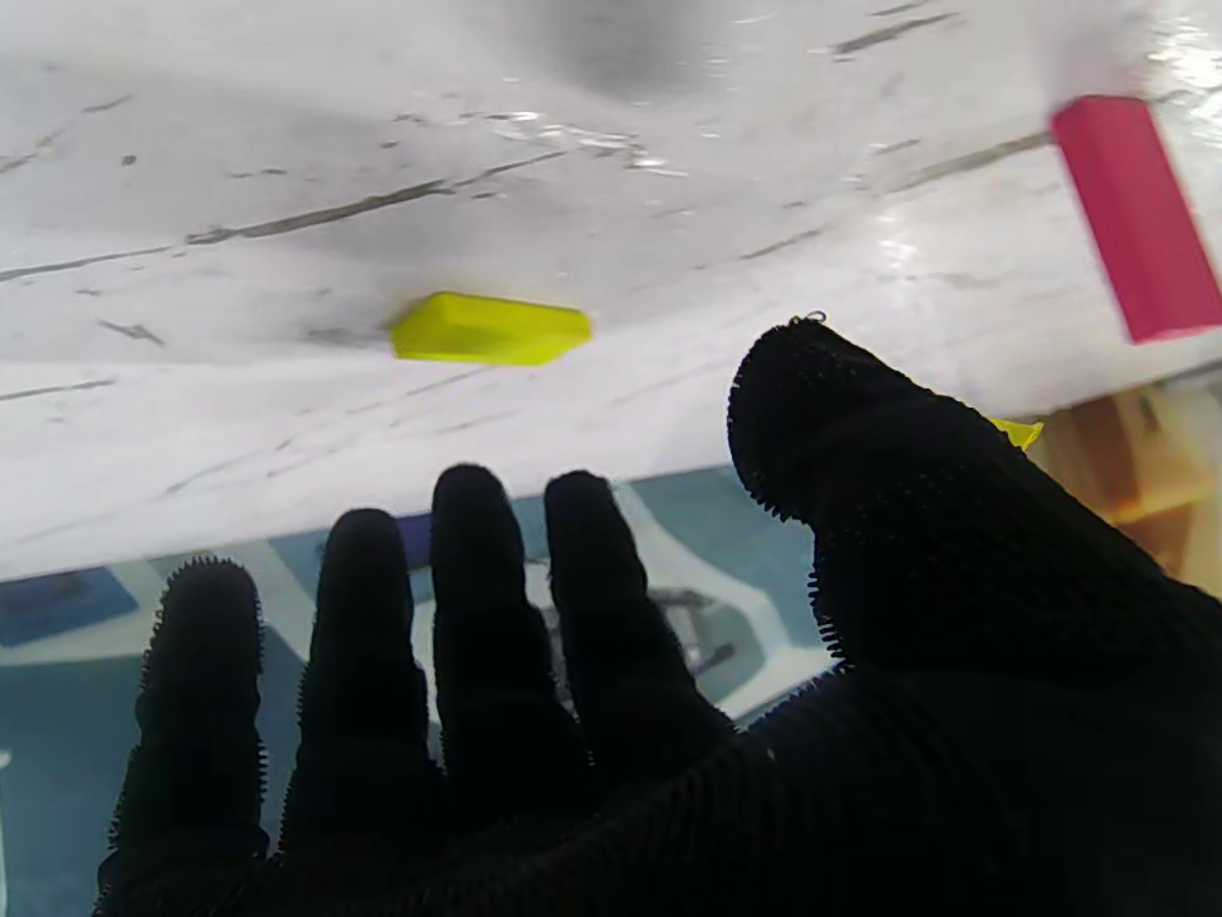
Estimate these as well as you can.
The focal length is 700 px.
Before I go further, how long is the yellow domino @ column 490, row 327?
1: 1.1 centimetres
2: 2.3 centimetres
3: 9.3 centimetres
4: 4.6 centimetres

4: 4.6 centimetres

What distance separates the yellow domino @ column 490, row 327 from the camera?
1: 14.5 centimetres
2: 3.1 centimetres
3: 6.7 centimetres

1: 14.5 centimetres

